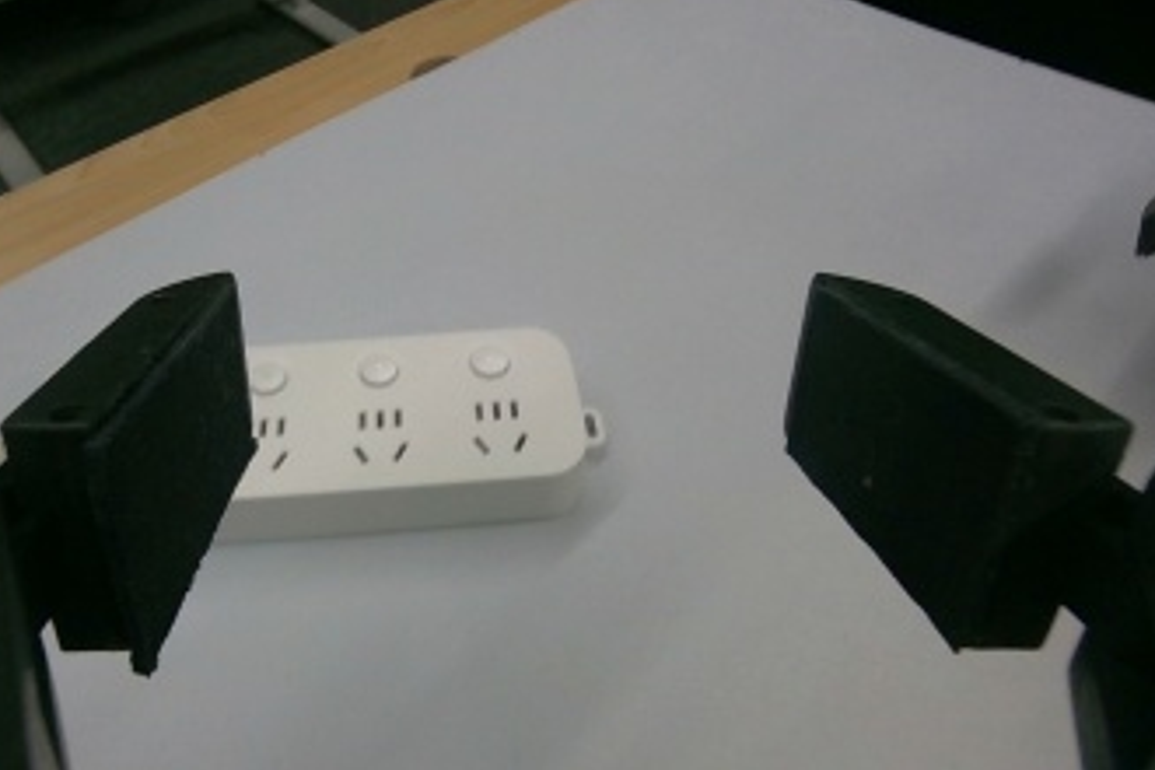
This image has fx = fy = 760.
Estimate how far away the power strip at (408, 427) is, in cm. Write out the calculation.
Physical size ≈ 7.2 cm
Edges: (402, 339), (415, 527)
Size in the image = √((415 − 402)² + (527 − 339)²) = 188 px
Distance = focal length × physical size ÷ size in the image = 760 × 7.2 ÷ 188 = 29.1 cm
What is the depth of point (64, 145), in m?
1.650
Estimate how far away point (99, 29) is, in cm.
197.7
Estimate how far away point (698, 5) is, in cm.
53.4
